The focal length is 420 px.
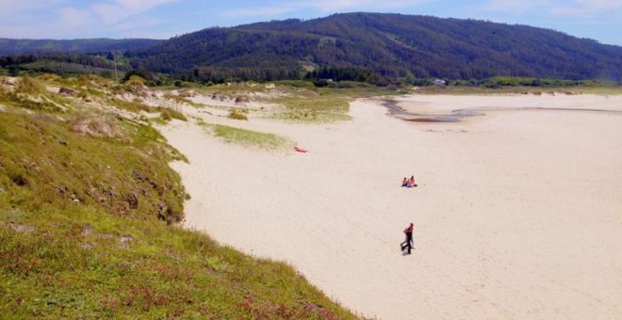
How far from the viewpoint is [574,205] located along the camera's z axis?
20.2m

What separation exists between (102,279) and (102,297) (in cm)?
58

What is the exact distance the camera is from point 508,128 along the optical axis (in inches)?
1933

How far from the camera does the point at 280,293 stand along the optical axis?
876cm

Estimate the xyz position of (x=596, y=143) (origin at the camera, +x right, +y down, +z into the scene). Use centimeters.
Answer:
(2581, -149, 3841)

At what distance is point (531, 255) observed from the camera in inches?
580

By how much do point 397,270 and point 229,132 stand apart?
19823mm

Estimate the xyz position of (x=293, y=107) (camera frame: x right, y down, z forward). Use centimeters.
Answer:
(-265, -794, 6444)

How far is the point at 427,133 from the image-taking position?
143 ft

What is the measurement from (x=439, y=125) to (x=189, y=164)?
124ft

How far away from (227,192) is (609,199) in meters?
18.9

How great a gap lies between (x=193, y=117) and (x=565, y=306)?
31.0 metres

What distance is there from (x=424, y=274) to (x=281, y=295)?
626 centimetres

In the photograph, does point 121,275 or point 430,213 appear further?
point 430,213

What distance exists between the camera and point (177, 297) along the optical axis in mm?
7277

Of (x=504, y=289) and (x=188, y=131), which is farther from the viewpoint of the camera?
(x=188, y=131)

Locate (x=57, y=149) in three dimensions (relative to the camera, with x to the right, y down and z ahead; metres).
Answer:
(-7.71, -0.33, 12.88)

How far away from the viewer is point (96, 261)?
25.6 ft

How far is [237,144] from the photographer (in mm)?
28297

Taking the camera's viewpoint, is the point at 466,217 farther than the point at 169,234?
Yes

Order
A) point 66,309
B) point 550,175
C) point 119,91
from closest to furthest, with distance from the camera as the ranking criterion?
point 66,309, point 550,175, point 119,91

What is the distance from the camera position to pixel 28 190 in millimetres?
10273

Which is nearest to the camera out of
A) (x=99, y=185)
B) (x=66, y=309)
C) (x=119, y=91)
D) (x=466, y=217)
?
(x=66, y=309)
